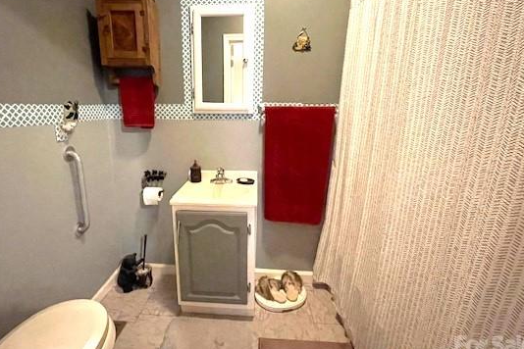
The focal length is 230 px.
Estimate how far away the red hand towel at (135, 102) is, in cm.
159.1
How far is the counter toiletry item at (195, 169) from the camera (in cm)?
164.7
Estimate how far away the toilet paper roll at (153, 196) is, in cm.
164.4
